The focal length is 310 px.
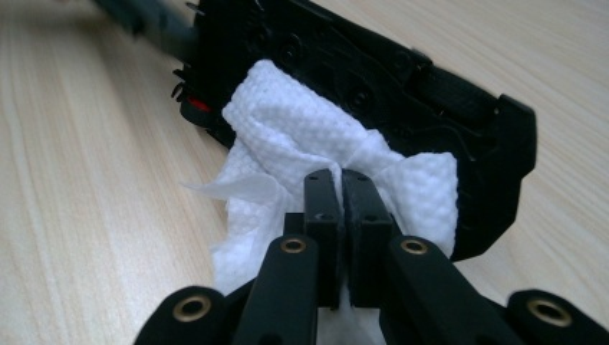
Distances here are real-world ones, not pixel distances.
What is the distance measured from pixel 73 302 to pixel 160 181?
0.054 metres

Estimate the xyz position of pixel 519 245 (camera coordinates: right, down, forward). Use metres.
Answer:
(0.091, 0.030, 0.130)

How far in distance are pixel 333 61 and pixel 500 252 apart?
104mm

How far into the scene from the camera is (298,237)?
2.80 inches

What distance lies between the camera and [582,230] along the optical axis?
13.7 cm

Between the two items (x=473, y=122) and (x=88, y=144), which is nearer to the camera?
(x=473, y=122)

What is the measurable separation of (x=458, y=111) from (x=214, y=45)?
0.281 feet

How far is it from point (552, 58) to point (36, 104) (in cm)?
32.8

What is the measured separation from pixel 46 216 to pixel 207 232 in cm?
6.5

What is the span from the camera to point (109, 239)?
12.0cm

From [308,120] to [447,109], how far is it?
3.9 cm

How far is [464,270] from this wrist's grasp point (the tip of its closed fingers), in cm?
6.3

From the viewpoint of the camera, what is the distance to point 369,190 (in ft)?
0.277

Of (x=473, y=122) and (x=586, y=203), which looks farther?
(x=586, y=203)

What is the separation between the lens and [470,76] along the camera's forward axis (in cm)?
20.2

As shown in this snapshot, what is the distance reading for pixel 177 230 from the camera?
12.4 cm

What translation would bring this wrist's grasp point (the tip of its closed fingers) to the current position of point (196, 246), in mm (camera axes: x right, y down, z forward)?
(-51, 20, 9)

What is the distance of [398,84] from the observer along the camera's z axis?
8.7 cm

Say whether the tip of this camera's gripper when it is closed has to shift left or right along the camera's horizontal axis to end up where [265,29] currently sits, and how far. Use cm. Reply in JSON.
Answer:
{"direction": "left", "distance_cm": 2.1}

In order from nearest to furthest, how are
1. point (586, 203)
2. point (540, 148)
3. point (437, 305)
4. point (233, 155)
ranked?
point (437, 305) < point (233, 155) < point (586, 203) < point (540, 148)

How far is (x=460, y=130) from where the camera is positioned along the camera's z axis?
0.268ft

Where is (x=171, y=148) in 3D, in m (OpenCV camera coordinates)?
(-0.063, -0.012, 0.149)

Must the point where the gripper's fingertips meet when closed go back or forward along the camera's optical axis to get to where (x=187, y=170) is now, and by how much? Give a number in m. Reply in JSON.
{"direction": "forward", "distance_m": 0.030}

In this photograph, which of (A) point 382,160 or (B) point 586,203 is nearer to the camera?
(A) point 382,160

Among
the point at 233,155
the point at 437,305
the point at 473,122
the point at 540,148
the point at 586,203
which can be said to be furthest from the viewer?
the point at 540,148

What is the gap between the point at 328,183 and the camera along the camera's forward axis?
0.089 m

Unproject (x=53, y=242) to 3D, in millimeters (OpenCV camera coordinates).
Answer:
(-95, 26, 118)
